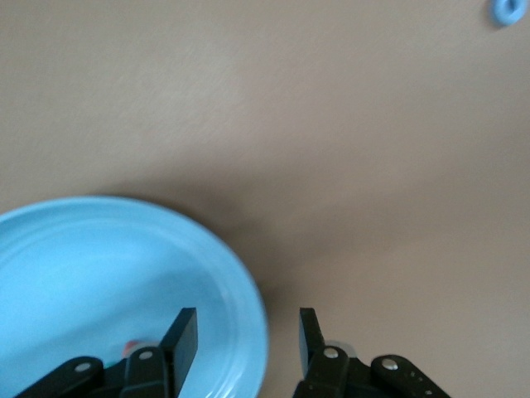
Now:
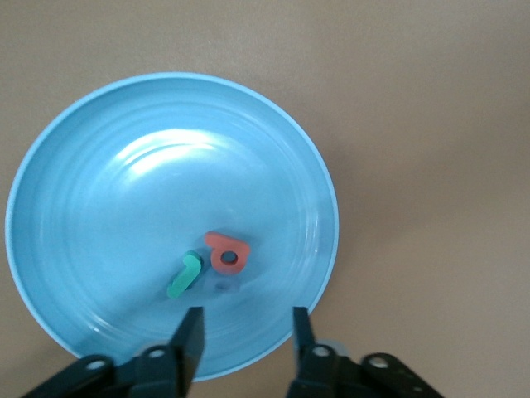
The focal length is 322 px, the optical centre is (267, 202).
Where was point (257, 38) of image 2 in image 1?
[197, 147]
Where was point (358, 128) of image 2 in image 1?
[302, 237]
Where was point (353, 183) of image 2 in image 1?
[293, 291]
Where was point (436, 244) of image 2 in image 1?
[378, 349]
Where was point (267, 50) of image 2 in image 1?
[206, 160]
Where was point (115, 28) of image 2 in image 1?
[39, 136]
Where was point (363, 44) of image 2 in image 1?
[310, 154]
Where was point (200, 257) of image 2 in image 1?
hidden
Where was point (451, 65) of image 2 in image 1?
[402, 175]
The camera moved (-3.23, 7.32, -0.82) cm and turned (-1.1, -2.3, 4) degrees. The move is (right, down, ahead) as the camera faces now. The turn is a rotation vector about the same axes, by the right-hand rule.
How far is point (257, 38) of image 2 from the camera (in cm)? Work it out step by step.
Match in image 1: (197, 147)
Lens distortion: small
Corrected for the turn = (197, 147) rotated by (1.1, 2.3, -4) degrees = (206, 146)
Shift in y = 146 − 38 = 108 px
Pixels from centre = 146 − 202 = -56 px
Depth = (focal length × move down − pixels from centre × move ahead) ÷ shift = (322 × 7.32 − (-56) × (-0.82)) ÷ 108 = (2357.04 − 45.92) ÷ 108 = 2311.12 ÷ 108 = 21.4 cm
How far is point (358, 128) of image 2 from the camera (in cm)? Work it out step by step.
Match in image 1: (302, 237)
Lens distortion: small
Corrected for the turn = (302, 237) rotated by (1.1, 2.3, -4) degrees = (317, 228)
Shift in y = 228 − 128 = 100 px
Pixels from centre = 228 − 202 = 26 px
Depth = (focal length × move down − pixels from centre × move ahead) ÷ shift = (322 × 7.32 − 26 × (-0.82)) ÷ 100 = (2357.04 − (-21.32)) ÷ 100 = 2378.36 ÷ 100 = 23.8 cm
